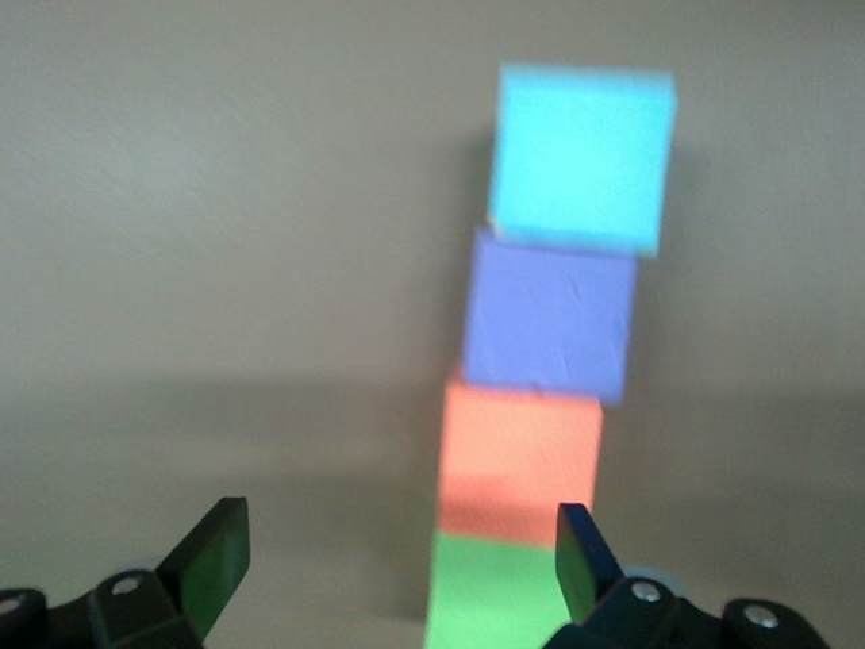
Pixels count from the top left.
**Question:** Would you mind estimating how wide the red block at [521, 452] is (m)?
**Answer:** 0.060 m

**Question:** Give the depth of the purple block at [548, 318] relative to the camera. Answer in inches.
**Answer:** 8.2 in

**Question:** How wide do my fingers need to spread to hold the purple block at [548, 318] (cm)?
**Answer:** 6.4 cm

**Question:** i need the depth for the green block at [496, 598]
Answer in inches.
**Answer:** 8.4 in

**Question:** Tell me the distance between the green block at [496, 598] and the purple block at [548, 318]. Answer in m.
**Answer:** 0.116 m

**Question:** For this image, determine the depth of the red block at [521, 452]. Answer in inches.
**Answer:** 8.1 in

